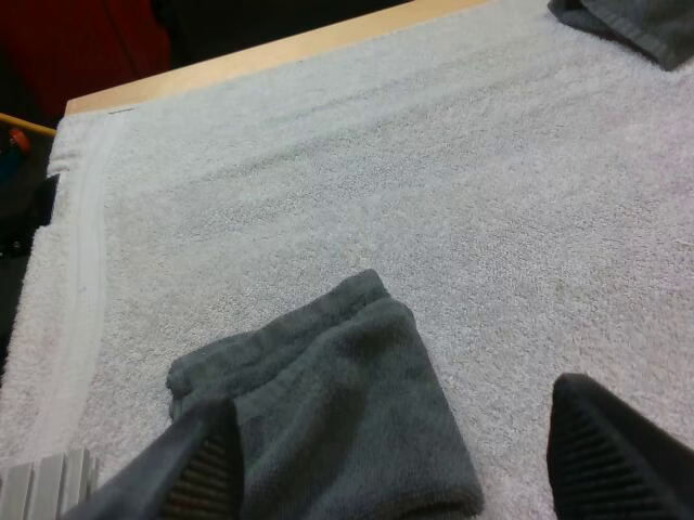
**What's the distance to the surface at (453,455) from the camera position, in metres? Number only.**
0.270

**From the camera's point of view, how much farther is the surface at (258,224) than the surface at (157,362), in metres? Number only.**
0.057

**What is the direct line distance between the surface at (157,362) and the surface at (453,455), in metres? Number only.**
0.174

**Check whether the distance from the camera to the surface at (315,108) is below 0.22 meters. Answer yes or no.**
No

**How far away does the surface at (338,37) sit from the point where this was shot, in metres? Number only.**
0.542

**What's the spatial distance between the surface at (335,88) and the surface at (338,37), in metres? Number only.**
0.072

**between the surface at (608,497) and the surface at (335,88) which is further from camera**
surface at (335,88)

